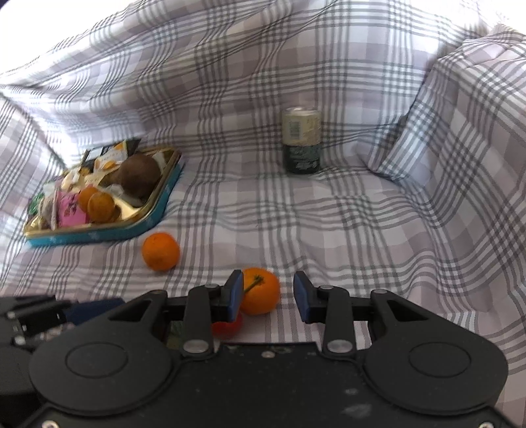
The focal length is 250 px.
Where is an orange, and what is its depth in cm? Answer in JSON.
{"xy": [260, 284], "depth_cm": 18.8}
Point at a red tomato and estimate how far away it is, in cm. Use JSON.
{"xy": [223, 330], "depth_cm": 17.6}
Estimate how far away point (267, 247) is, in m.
0.253
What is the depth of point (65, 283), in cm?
22.2
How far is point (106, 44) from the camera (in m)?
0.259
